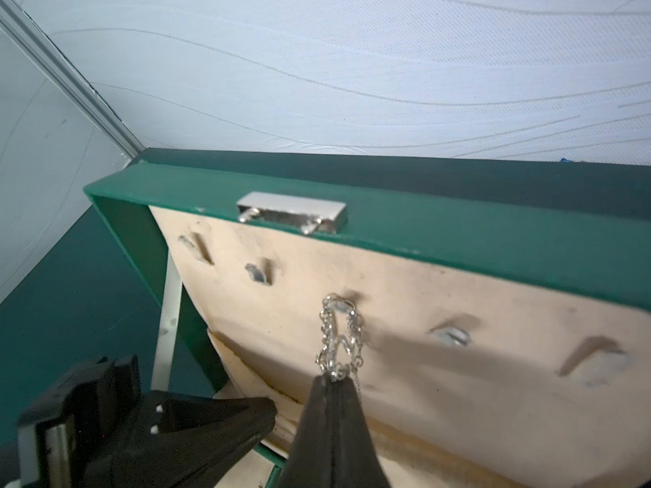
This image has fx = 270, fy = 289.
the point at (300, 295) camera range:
12.1cm.
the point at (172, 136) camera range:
53.7cm.
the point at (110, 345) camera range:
34.0cm.
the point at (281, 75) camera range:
35.6cm.
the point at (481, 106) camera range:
31.5cm.
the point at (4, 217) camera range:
43.8cm.
